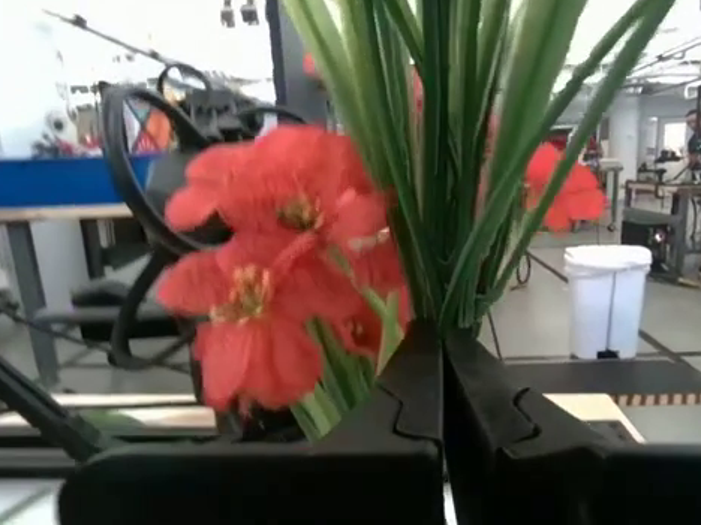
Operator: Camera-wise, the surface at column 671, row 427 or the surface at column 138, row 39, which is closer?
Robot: surface at column 671, row 427
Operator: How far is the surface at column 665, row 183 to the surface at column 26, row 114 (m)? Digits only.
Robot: 4.45
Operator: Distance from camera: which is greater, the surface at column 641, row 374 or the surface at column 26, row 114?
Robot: surface at column 26, row 114
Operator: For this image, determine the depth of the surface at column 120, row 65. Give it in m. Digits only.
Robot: 3.32
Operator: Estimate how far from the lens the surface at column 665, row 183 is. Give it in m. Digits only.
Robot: 3.50
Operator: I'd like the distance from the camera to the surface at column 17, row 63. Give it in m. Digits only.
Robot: 3.09
